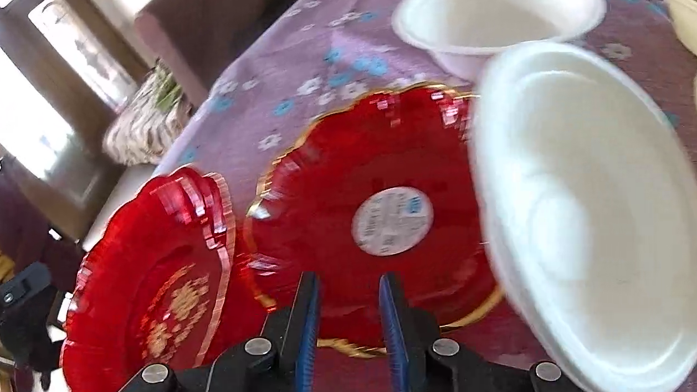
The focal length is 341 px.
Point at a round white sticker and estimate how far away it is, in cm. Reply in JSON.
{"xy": [390, 219], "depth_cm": 19.1}
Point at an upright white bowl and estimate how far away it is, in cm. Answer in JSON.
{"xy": [500, 14], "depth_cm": 23.5}
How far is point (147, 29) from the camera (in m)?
1.061
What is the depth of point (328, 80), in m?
0.314
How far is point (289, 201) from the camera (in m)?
0.206
